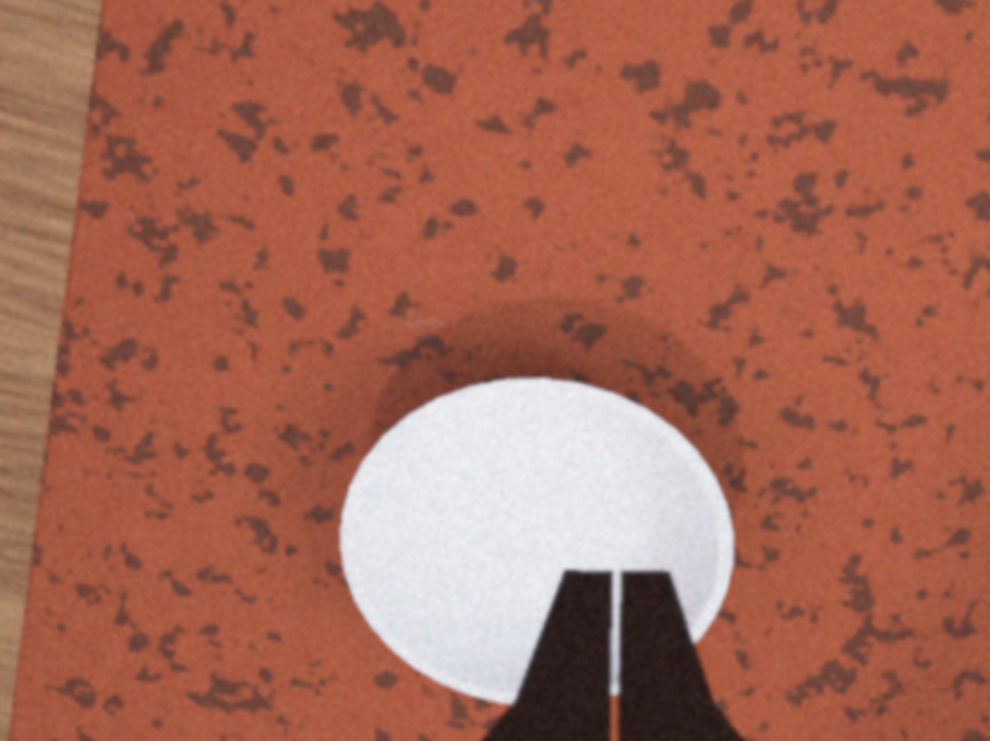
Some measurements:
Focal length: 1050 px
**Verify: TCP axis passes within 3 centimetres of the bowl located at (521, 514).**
no

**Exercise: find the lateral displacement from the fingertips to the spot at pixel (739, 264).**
Something like 2.7 centimetres right.

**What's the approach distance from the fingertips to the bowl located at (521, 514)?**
The bowl located at (521, 514): 11.0 centimetres.

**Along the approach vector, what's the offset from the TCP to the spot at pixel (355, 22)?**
About 11.8 centimetres along the axis.

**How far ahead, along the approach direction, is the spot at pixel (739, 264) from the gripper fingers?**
11.6 centimetres ahead.

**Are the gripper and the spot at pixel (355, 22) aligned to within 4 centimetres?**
no

